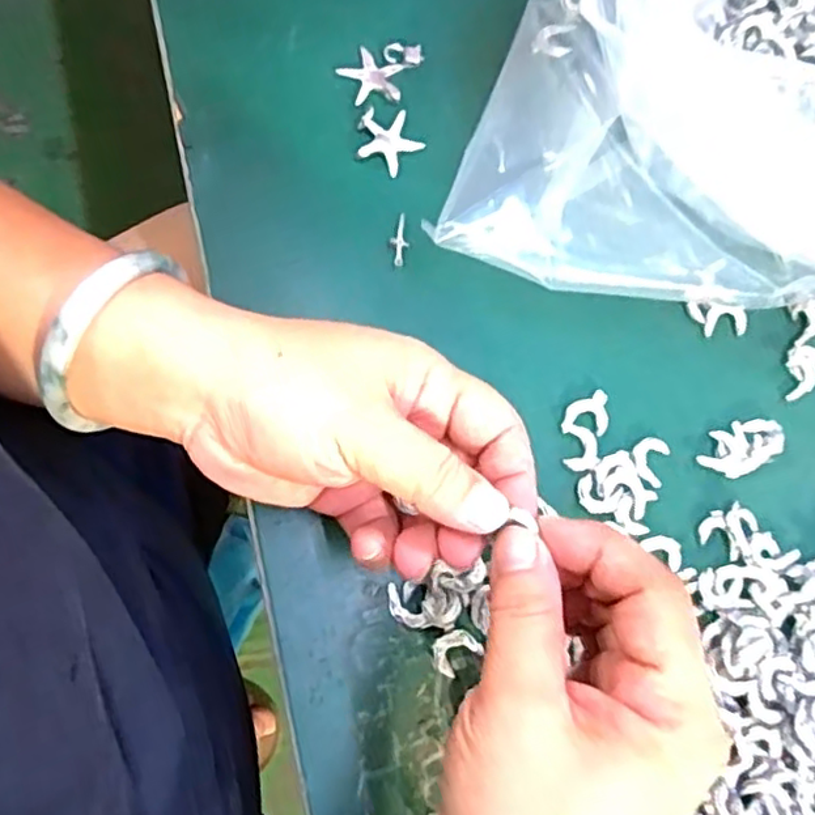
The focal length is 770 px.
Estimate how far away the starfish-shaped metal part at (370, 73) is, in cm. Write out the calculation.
Endpoints: (335, 69), (403, 69)
Real span ~ 3.0 cm
Span in pixels = 403 - 335 = 68 px
Distance from the camera = focal length * real span / span in pixels = 770 * 3.0 / 68 = 34.0 cm
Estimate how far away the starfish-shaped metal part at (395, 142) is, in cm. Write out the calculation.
Endpoints: (397, 112), (397, 175)
Real span ~ 2.7 cm
Span in pixels = 175 - 112 = 63 px
Distance from the camera = focal length * real span / span in pixels = 770 * 2.7 / 63 = 33.0 cm
